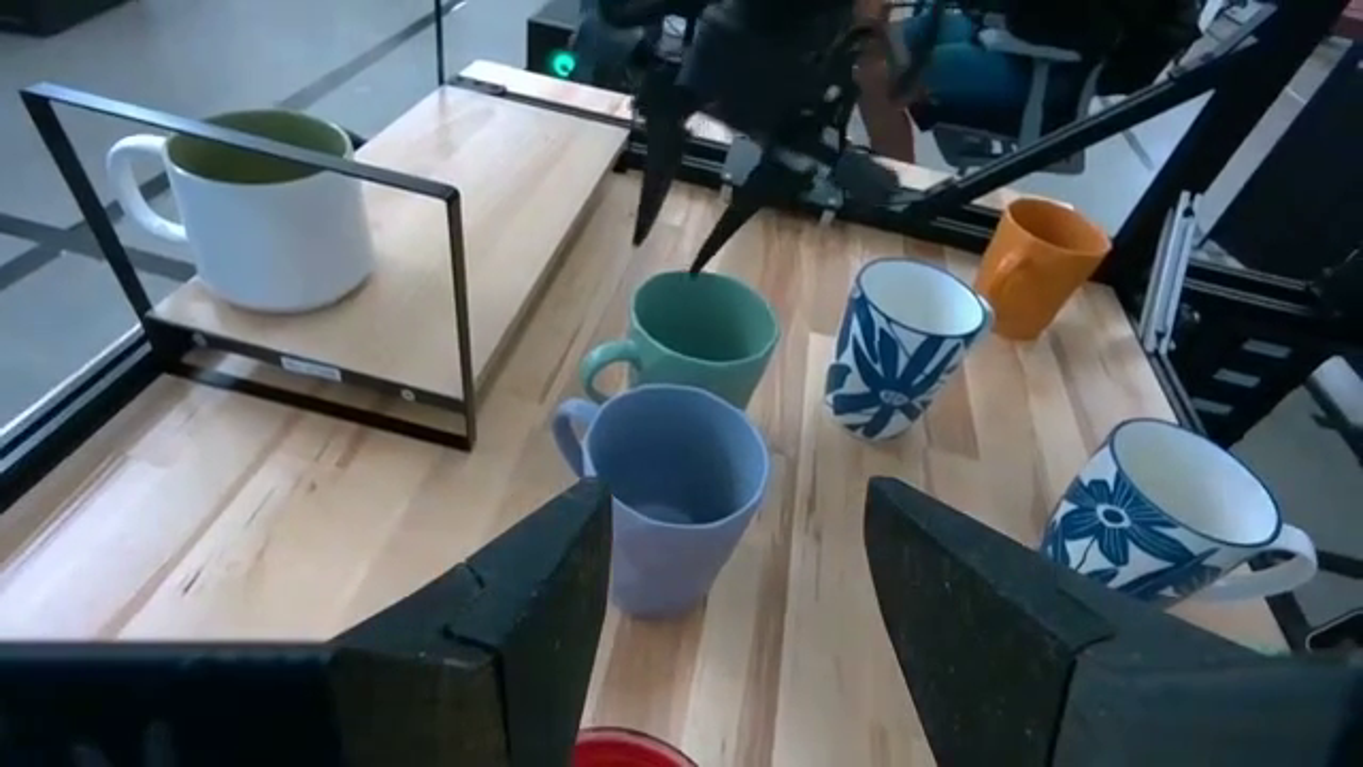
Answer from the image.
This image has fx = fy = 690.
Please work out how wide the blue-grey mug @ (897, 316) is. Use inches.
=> 3.1 inches.
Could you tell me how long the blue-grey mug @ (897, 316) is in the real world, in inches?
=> 4.9 inches.
